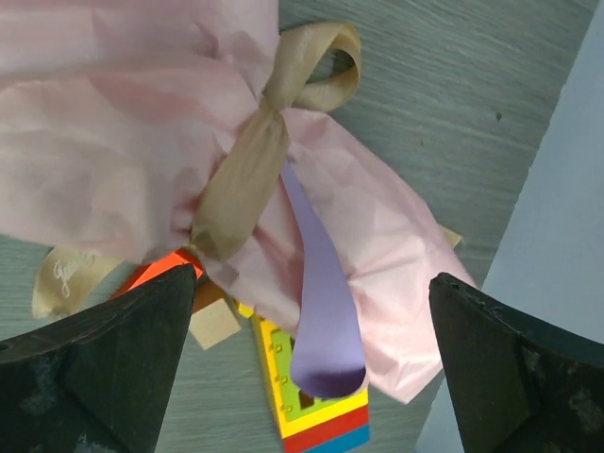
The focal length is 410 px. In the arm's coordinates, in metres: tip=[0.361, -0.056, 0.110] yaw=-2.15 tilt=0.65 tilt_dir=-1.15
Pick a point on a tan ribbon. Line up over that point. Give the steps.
Tan ribbon: at (236, 195)
Spot straight below the gripper: (287, 249)
Error right in the image ≈ -0.020 m
Error up in the image ≈ 0.025 m
Image right, in the arm's axes = (cos(yaw), sin(yaw)) = (cos(-2.15), sin(-2.15)) = (-0.547, -0.837)
Image up, in the arm's axes = (-sin(yaw), cos(yaw)) = (0.837, -0.547)
Move = error right × image right + error up × image up = -0.020 × (-0.547, -0.837) + 0.025 × (0.837, -0.547) = (0.032, 0.003) m
New position = tip + move = (0.361, -0.056) + (0.032, 0.003) = (0.393, -0.053) m
Length of the move = √(0.032² + 0.003²) = 0.032 m
Lined up already (within 0.02 m)? 0.032 ≥ 0.02, so no
